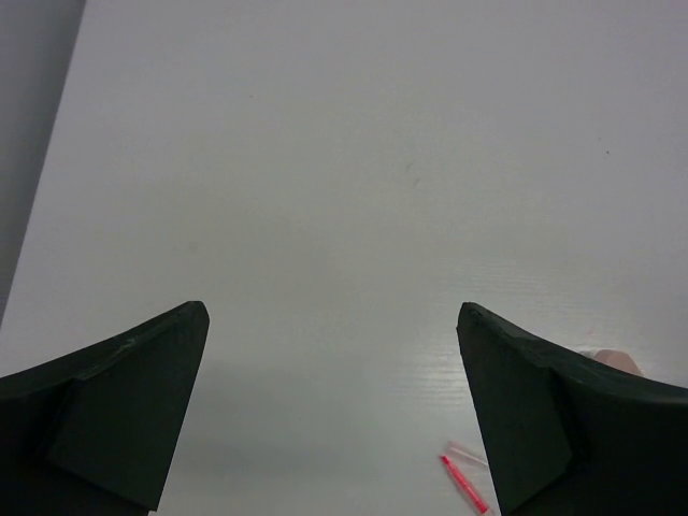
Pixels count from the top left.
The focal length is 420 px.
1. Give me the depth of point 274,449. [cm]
31.6cm
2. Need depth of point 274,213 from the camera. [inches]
14.7in
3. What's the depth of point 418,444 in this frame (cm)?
31.4cm
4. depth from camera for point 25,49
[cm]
47.6cm
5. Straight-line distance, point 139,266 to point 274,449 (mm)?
194mm
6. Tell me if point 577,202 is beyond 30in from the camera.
No
